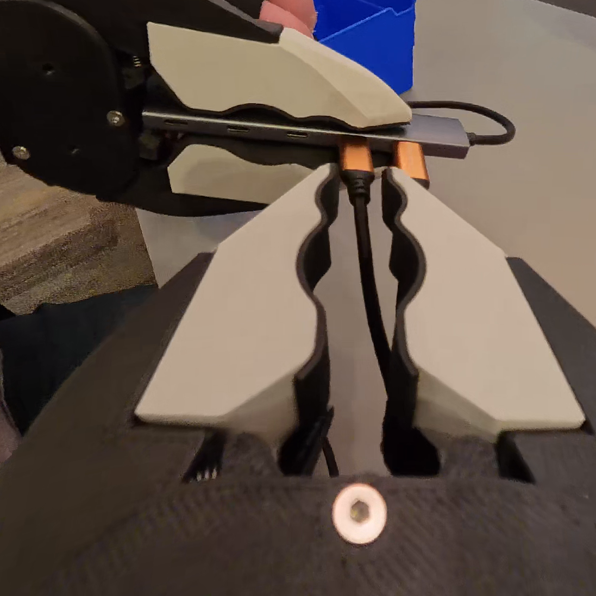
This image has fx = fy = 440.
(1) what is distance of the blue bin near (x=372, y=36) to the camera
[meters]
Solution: around 0.378 meters
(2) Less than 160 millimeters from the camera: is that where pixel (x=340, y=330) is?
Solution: no
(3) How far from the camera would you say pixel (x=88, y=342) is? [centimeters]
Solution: around 41.2 centimeters
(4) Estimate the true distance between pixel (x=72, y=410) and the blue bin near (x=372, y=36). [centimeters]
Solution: around 41.9 centimeters
